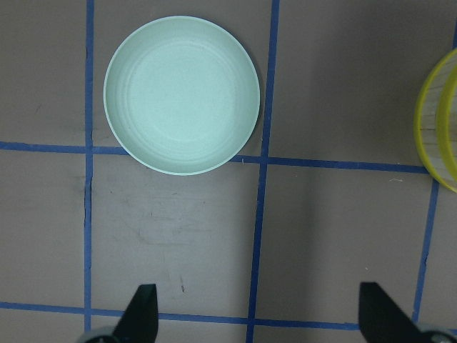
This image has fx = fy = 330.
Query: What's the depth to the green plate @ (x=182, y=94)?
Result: 44.3 cm.
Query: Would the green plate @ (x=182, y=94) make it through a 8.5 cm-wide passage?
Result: Nope.
